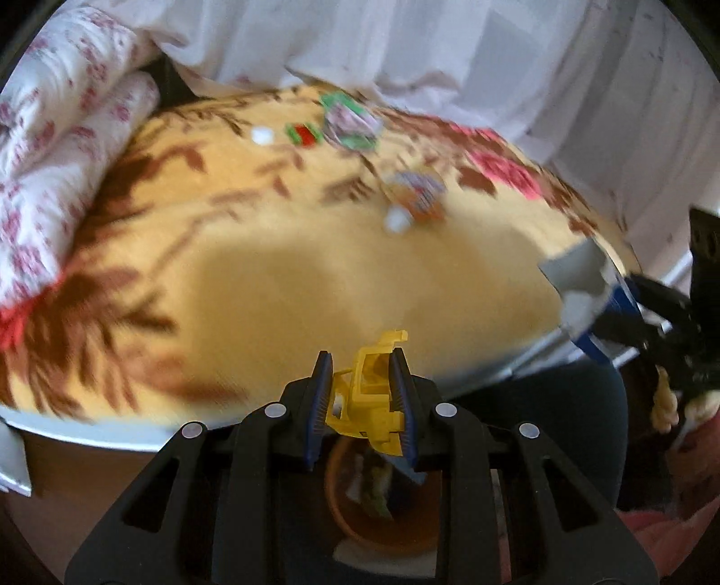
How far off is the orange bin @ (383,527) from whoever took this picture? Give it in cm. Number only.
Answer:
37.2
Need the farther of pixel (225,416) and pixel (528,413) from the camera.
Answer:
pixel (528,413)
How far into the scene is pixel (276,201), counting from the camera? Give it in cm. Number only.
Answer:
28.0
